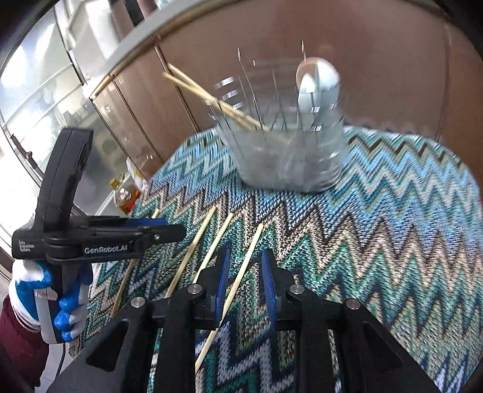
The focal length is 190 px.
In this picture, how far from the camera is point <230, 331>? About 14.9 cm.
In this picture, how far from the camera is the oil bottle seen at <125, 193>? About 80.4 cm.
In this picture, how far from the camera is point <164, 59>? About 29.7 cm.
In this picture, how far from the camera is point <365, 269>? About 14.6 cm.
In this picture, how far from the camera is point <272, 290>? About 8.1 cm.
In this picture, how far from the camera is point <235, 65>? About 27.7 cm.
